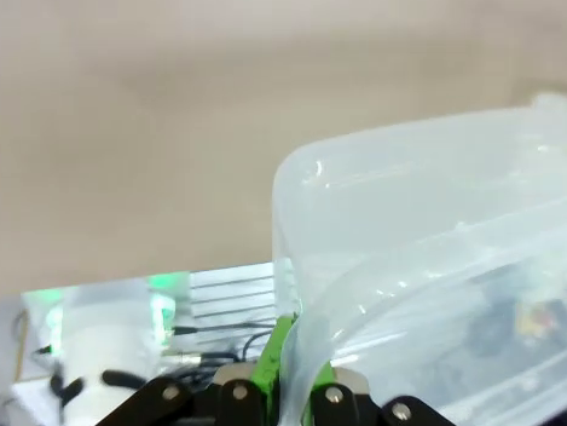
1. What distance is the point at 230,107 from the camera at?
around 0.360 m
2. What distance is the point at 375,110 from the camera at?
around 0.400 m
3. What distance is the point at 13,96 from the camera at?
around 0.297 m
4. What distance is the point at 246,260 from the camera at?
around 0.447 m
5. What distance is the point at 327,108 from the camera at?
around 0.386 m
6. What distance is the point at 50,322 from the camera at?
around 0.540 m
